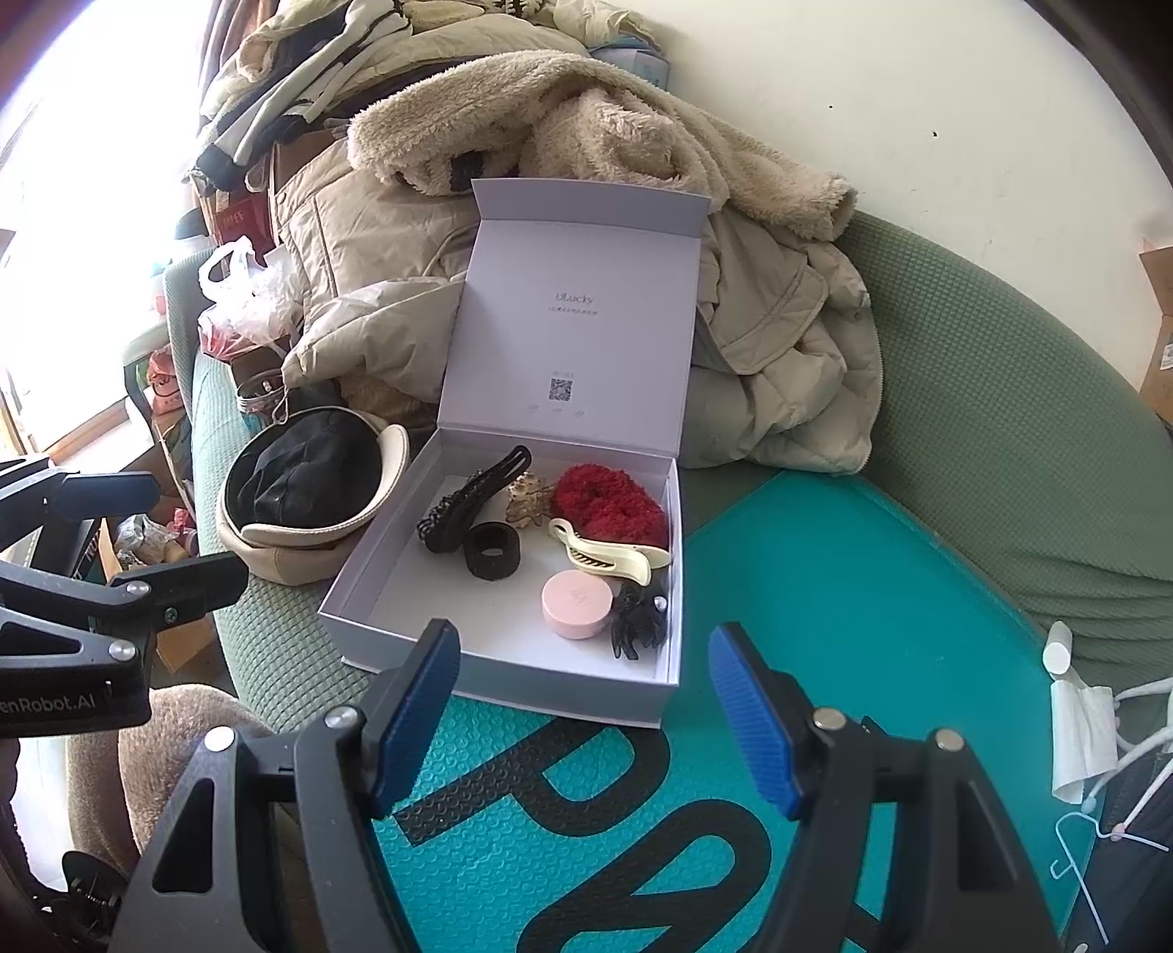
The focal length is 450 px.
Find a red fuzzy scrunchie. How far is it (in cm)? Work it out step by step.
Position in the image: (605, 504)
Endpoints: (552, 497), (662, 510)
Size in the image = √((662 - 552)² + (510 - 497)²) = 111 px
Real size ≈ 9.1 cm
Distance = focal length × real size / size in the image = 450 × 9.1 / 111 = 36.9 cm
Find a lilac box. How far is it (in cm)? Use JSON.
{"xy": [572, 342], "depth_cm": 38.9}
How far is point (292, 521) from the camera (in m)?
0.301
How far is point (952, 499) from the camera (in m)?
0.440
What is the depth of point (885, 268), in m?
0.402
